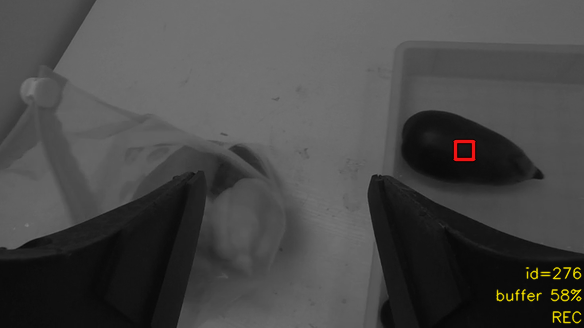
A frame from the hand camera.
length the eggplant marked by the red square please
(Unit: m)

0.131 m.

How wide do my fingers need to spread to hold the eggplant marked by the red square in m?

0.064 m.

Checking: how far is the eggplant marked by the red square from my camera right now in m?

0.360 m.

